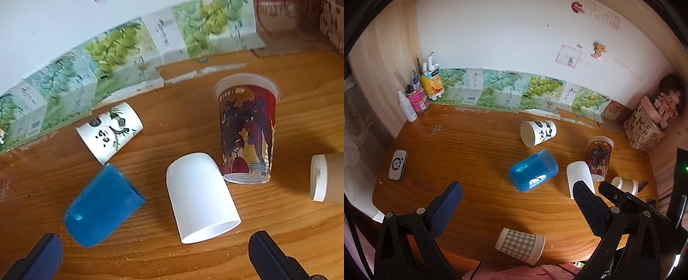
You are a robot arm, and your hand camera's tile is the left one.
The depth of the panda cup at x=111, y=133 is 31 cm.
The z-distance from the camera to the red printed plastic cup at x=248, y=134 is 23 cm.
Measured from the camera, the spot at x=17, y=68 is 40 cm away.
